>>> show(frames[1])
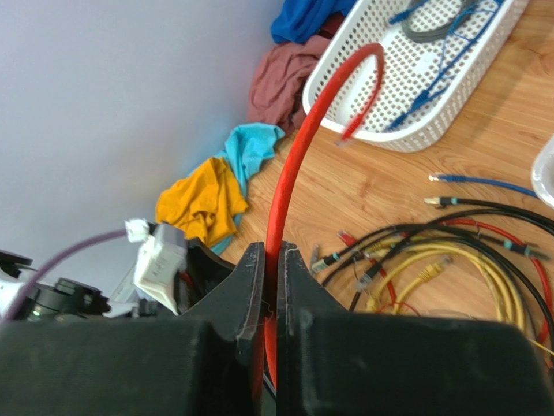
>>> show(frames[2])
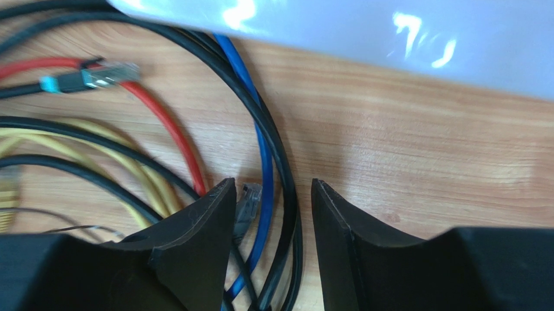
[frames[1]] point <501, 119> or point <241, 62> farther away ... Point <241, 62>
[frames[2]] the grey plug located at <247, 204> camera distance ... 15.5 cm
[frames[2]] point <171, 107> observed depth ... 15.7 cm
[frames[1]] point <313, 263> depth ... 57.1 cm
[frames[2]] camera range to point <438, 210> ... 15.0 cm
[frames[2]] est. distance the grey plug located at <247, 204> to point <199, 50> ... 8.6 cm
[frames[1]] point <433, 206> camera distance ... 49.9 cm
